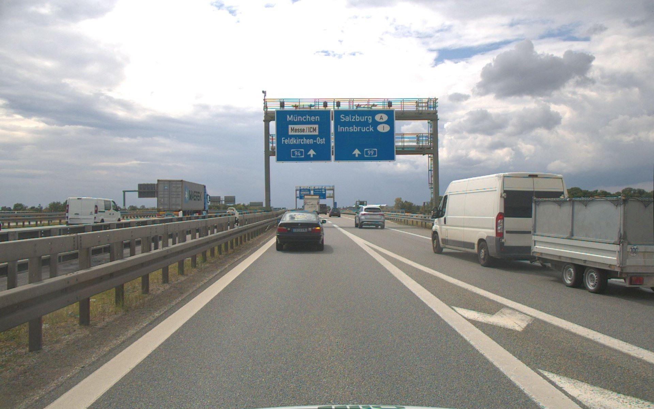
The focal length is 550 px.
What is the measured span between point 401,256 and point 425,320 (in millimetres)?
9766

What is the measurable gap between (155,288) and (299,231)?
7666 millimetres

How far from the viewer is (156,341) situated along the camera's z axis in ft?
20.5

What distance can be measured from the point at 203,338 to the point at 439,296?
459 centimetres

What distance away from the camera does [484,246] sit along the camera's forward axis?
49.2 feet

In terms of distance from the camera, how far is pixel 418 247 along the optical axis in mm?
21197

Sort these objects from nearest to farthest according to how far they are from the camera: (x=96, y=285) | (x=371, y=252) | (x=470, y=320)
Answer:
1. (x=96, y=285)
2. (x=470, y=320)
3. (x=371, y=252)

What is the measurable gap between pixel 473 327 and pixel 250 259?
9.84 meters

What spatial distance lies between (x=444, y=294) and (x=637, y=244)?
338 cm

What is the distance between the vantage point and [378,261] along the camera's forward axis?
50.6 feet

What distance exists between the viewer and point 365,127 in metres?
47.0

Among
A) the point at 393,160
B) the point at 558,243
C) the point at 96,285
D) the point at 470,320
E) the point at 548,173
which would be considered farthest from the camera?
the point at 393,160

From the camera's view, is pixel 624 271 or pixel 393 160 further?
pixel 393 160

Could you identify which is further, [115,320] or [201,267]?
[201,267]

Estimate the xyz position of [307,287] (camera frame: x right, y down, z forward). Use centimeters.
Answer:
(-48, 156, 1046)

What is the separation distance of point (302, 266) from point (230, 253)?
499 centimetres

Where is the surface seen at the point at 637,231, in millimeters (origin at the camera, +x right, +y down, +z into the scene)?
(5268, 494, 9492)

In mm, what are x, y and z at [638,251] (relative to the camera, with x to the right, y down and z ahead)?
(5211, 814, 9351)

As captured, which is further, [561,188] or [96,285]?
[561,188]

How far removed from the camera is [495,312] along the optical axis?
26.6ft

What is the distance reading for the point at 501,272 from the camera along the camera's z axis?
13.5 metres

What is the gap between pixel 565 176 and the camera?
13.9m

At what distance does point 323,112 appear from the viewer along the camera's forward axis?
46.8m
